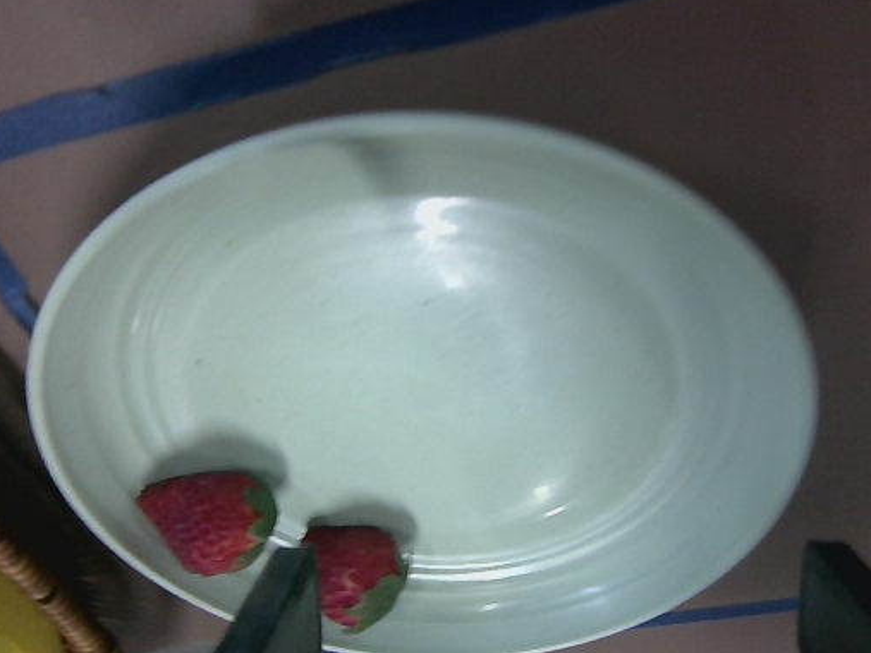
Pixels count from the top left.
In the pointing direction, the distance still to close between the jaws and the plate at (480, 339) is 5.4 cm.
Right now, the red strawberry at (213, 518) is 11.4 cm from the gripper tips.
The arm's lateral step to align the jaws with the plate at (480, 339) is 1.8 cm left.
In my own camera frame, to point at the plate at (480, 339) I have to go up.
